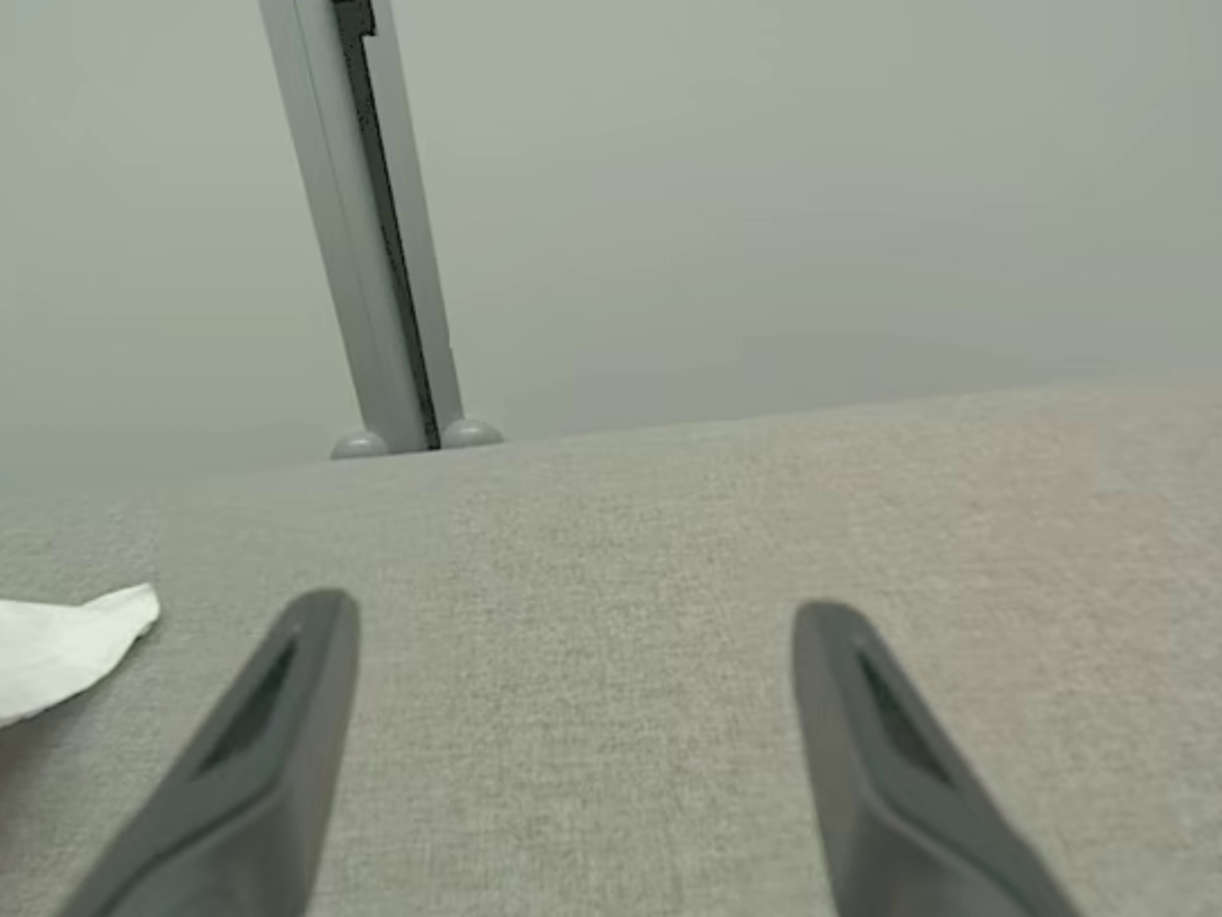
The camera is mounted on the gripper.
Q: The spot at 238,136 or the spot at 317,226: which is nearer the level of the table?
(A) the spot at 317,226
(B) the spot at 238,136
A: A
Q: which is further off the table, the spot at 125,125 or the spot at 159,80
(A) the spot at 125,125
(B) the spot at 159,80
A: B
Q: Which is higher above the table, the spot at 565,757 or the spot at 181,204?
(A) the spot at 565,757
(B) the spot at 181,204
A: B
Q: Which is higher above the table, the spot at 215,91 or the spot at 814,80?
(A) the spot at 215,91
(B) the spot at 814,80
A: A
